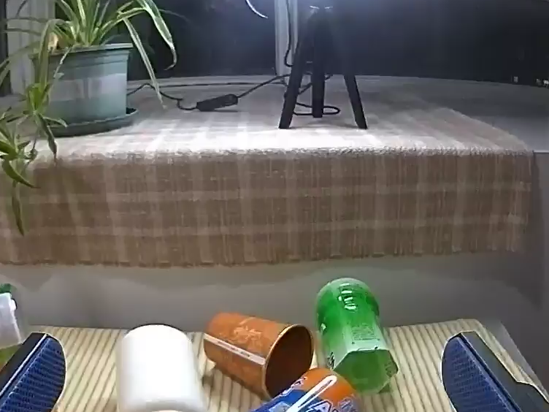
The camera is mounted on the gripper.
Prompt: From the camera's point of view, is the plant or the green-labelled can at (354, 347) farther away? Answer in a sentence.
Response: The farther one is the plant.

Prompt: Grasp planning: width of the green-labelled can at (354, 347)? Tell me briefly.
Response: 5.8 cm or so.

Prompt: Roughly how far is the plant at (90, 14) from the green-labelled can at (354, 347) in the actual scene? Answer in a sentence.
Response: I'd say 53.4 cm.

